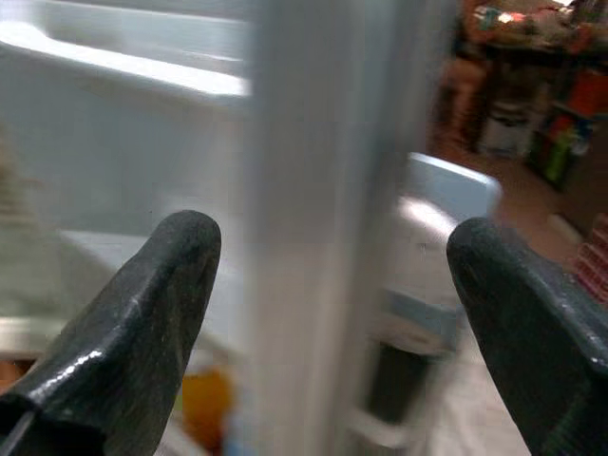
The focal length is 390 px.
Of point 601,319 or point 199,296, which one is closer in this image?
point 601,319

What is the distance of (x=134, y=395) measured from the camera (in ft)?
0.200

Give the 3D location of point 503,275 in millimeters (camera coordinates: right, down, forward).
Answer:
(41, 10, 77)

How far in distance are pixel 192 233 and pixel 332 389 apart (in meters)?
0.224

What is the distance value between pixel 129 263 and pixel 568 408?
0.259 feet

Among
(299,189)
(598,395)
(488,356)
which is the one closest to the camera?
(598,395)

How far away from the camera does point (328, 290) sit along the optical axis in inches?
8.84

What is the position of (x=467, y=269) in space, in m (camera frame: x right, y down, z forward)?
(0.040, 0.011, 0.092)

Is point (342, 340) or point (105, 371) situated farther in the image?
point (342, 340)

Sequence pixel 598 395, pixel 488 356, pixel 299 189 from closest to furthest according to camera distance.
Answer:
pixel 598 395 → pixel 488 356 → pixel 299 189

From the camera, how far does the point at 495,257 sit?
0.267 ft

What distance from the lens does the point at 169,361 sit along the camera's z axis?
71mm

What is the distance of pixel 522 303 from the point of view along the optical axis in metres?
0.071

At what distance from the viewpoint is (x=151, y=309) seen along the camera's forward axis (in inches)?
2.54

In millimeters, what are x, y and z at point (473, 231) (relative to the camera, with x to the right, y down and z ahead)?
(41, 2, 92)

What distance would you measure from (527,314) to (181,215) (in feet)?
0.252

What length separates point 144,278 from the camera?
0.067m

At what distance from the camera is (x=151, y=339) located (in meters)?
0.065

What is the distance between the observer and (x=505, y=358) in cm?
7.7

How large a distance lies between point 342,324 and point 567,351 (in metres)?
0.189

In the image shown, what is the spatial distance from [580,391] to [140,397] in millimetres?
70

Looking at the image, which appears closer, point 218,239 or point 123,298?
point 123,298
